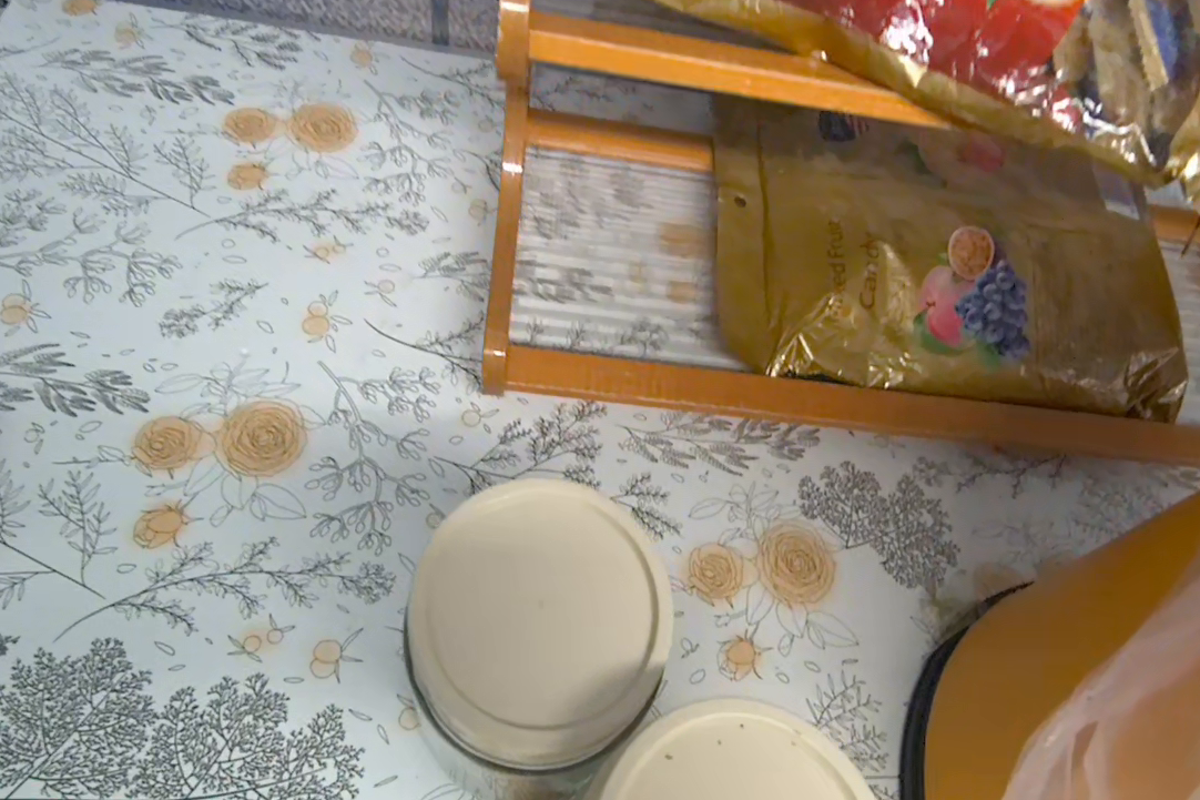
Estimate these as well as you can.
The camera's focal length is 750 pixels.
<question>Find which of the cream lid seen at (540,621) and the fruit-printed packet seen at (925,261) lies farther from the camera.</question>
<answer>That's the fruit-printed packet.</answer>
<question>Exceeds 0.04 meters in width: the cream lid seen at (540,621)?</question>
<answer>yes</answer>
